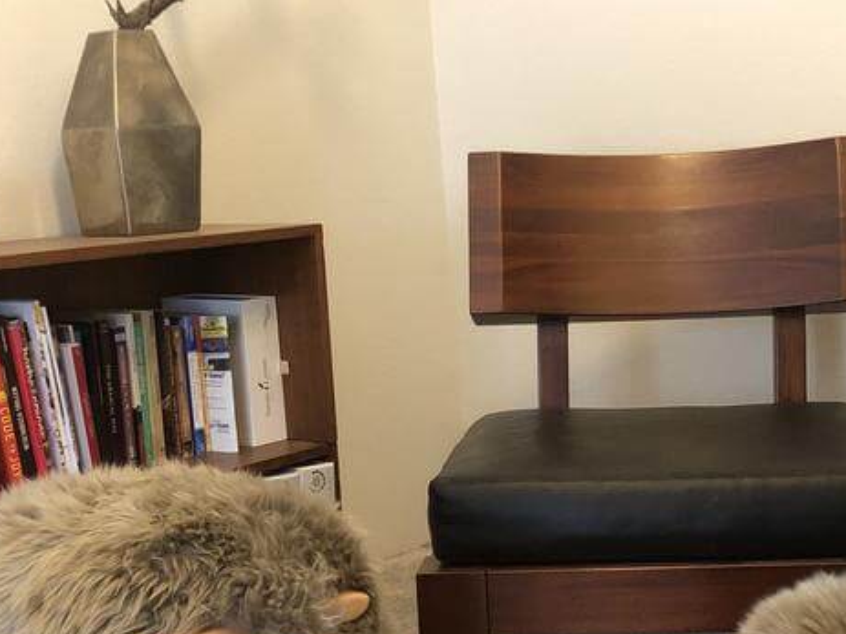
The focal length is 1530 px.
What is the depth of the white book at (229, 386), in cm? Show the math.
Endpoints: (225, 295), (226, 454)
Actual size ≈ 22.6 cm
Size in pixels = √((226 - 225)² + (454 - 295)²) = 159 px
Depth = focal length · actual size / size in pixels = 1530 · 22.6 / 159 = 217.5 cm
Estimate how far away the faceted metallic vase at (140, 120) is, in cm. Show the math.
Endpoints: (131, 30), (131, 236)
Actual size ≈ 27.6 cm
Size in pixels = 236 - 30 = 206 px
Depth = focal length · actual size / size in pixels = 1530 · 27.6 / 206 = 205.0 cm
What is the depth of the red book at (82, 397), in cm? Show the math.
Endpoints: (67, 327), (90, 468)
Actual size ≈ 18.6 cm
Size in pixels = √((90 - 67)² + (468 - 327)²) = 143 px
Depth = focal length · actual size / size in pixels = 1530 · 18.6 / 143 = 199.0 cm
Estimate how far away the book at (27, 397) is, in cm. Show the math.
Endpoints: (13, 320), (43, 472)
Actual size ≈ 19.4 cm
Size in pixels = √((43 - 13)² + (472 - 320)²) = 155 px
Depth = focal length · actual size / size in pixels = 1530 · 19.4 / 155 = 191.5 cm
